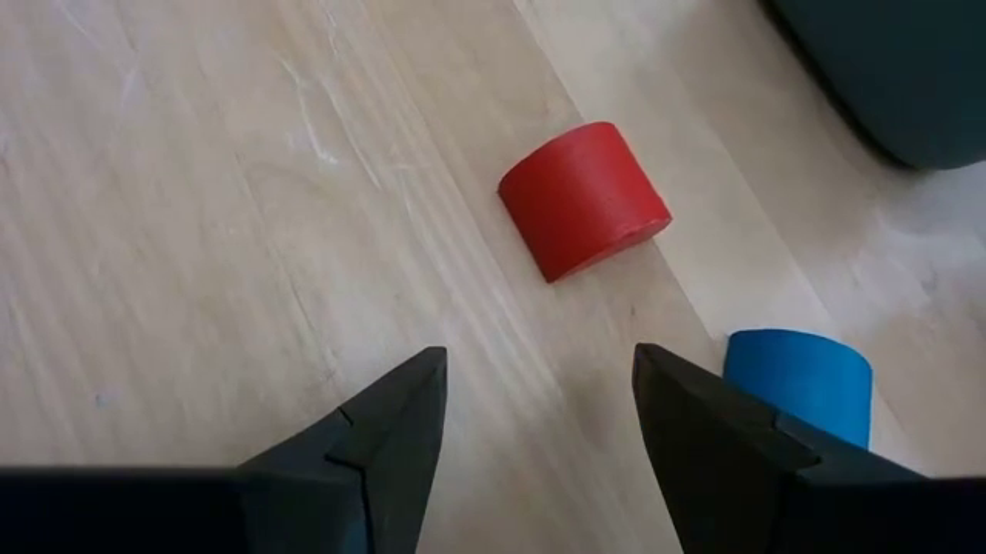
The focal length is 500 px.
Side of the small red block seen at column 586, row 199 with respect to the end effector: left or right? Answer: right
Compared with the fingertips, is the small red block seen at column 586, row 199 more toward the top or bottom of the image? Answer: top
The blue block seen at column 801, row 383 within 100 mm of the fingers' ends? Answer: yes
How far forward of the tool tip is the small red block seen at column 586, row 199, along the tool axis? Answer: about 21 mm
